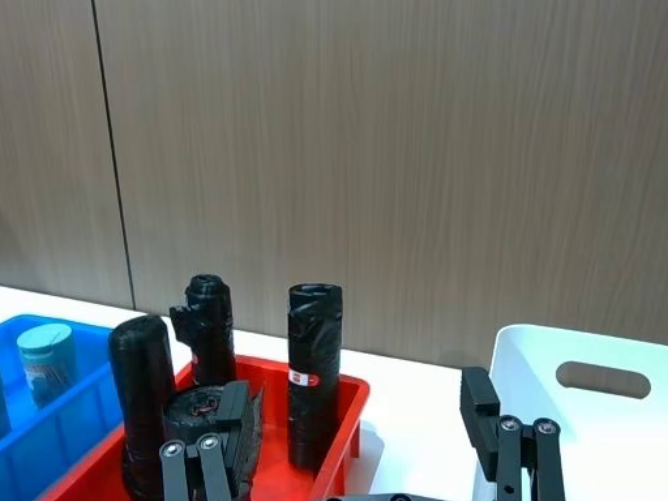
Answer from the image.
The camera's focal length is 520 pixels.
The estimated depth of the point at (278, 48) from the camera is 22 inches.
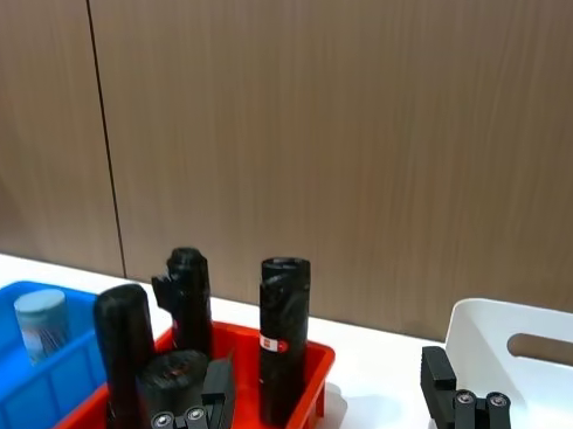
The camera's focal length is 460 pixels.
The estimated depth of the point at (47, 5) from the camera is 25 inches.
